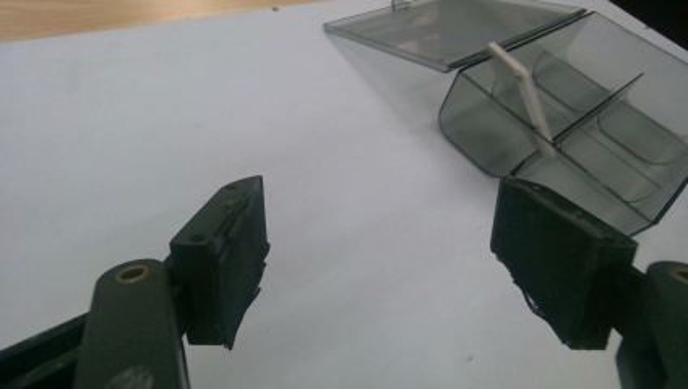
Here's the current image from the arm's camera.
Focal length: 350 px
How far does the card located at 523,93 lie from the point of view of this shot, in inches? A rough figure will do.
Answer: 7 in
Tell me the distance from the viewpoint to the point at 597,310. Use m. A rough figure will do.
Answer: 0.07 m
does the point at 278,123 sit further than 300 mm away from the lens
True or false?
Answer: False
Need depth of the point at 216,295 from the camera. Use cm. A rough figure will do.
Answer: 7 cm
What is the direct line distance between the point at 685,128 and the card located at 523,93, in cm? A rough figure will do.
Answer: 20 cm
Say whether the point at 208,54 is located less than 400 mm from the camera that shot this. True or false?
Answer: True
